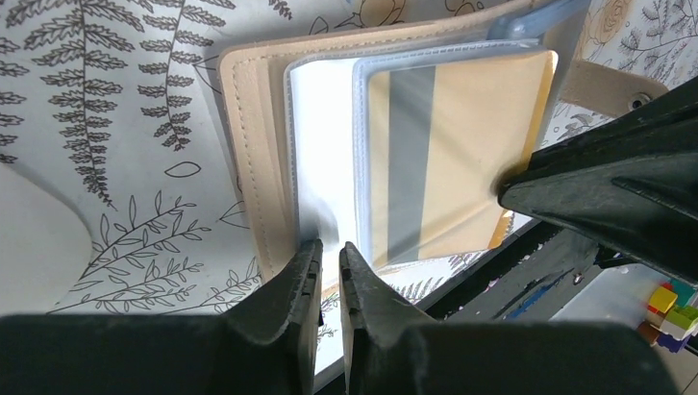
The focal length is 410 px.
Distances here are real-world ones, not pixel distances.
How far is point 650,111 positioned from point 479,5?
0.218 feet

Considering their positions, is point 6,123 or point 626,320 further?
point 626,320

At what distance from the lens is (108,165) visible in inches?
3.84

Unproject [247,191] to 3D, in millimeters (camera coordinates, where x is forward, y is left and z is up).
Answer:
(123, 30, 2)

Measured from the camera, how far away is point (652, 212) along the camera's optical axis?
5.58 inches

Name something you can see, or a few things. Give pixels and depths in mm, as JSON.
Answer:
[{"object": "gold card", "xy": [482, 146], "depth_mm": 136}, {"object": "card holder", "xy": [252, 155], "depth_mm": 118}]

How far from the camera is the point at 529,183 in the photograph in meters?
0.14

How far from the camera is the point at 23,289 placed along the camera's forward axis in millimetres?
97

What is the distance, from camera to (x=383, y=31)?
11.6cm

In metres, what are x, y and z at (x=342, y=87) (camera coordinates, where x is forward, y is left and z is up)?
(0.117, 0.002, 0.031)

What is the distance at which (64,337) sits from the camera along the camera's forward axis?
0.105 feet

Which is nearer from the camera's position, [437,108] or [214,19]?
[214,19]

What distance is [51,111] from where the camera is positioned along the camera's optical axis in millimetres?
85

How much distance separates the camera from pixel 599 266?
39.5 cm

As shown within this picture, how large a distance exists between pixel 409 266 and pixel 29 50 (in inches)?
6.51

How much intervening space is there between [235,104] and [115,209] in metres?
0.04

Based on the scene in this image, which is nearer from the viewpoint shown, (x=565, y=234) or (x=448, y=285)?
(x=448, y=285)

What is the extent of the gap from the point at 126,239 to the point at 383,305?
7.1 cm
